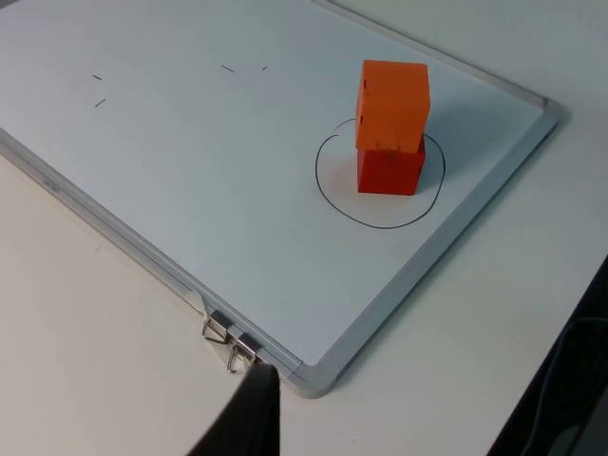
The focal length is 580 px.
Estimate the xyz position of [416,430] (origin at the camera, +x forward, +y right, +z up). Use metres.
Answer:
(0.390, 0.073, -0.128)

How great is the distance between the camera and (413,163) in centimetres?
47.4

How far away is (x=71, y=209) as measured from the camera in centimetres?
50.3

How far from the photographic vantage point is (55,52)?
2.075 feet

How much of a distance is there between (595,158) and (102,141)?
460 mm

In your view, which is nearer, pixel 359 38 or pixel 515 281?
pixel 515 281

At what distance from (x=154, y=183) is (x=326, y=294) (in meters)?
0.19

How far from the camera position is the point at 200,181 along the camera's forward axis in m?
0.52

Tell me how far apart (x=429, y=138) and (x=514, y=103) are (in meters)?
0.10

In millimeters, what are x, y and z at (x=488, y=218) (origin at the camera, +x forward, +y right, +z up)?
(501, 155, 17)

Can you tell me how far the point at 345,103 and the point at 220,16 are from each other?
0.20m

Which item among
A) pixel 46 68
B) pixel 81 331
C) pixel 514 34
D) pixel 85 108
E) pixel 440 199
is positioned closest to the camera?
pixel 81 331

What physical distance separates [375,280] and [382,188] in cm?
8.9

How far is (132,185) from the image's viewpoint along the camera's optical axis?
0.52m

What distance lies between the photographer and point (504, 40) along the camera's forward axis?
2.166 ft

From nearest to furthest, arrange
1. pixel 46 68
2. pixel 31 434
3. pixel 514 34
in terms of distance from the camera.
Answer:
pixel 31 434, pixel 46 68, pixel 514 34

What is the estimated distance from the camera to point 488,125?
567 millimetres

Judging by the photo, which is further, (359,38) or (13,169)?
(359,38)

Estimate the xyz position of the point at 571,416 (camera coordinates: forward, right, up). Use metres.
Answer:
(0.429, 0.192, -0.130)

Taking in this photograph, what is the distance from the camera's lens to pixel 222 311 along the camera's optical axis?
43.9 cm

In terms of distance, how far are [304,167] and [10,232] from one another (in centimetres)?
25.5

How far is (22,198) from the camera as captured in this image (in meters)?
0.52

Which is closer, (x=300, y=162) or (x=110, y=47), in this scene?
(x=300, y=162)
